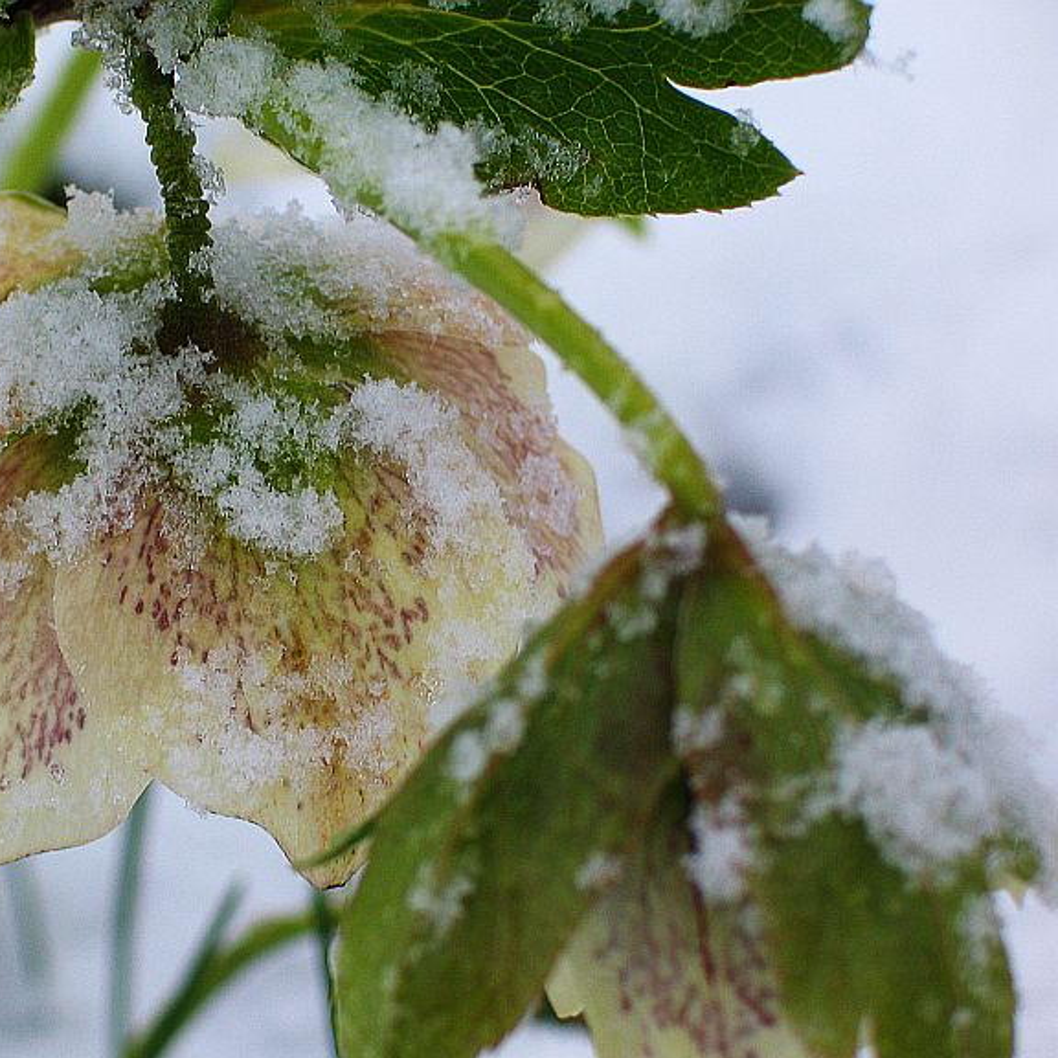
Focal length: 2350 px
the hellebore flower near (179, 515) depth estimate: 15.8 centimetres
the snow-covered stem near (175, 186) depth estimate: 15.7 centimetres
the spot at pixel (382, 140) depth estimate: 14.2 centimetres
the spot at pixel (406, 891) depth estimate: 13.2 centimetres
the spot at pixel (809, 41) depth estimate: 15.3 centimetres
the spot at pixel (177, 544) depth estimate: 15.8 centimetres
